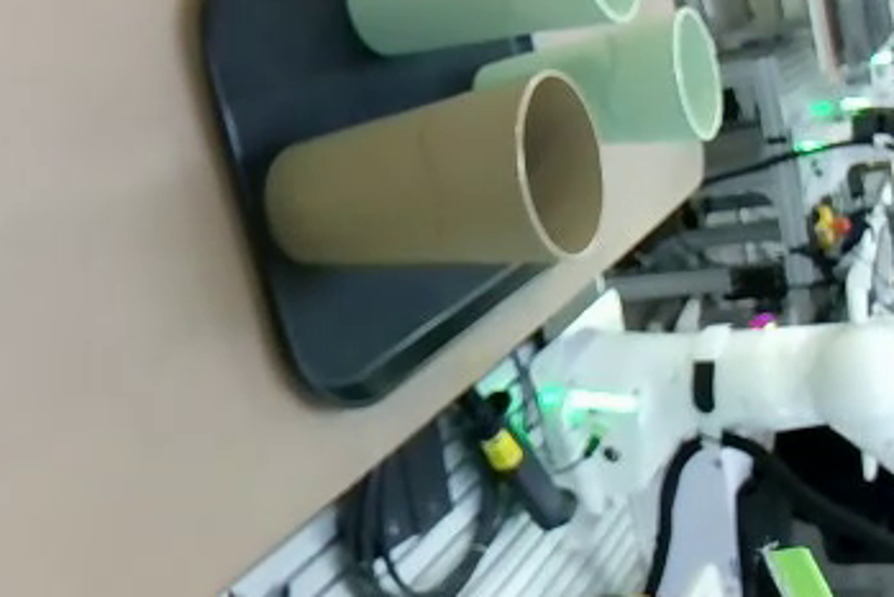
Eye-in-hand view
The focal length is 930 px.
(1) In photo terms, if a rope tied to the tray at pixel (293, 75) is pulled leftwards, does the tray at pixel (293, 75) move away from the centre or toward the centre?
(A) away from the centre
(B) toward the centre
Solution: A
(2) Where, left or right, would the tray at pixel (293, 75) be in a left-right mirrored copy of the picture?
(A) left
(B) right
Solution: B
